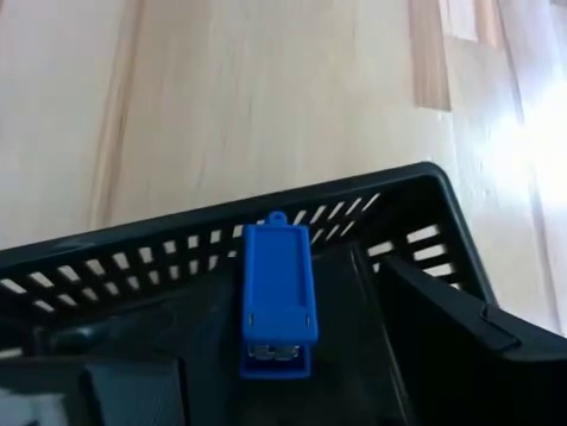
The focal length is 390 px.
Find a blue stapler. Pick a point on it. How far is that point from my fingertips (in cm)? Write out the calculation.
Where the fingertips would meet: at (321, 279), depth ≈ 10.9 cm
Blue stapler: at (277, 296), depth ≈ 9.1 cm
Ahead = object depth - fingertip depth = 9.1 - 10.9 = -1.8 cm
Right of the fingertips ≈ -1.2 cm
Down from the fingertips ≈ 0.1 cm
Straight-line distance = √(ahead² + right² + down²) = √((-1.8)² + (-1.2)² + 0.1²) = 2.2 cm
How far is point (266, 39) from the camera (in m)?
0.20
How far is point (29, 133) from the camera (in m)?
0.15
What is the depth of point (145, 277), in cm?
12.7
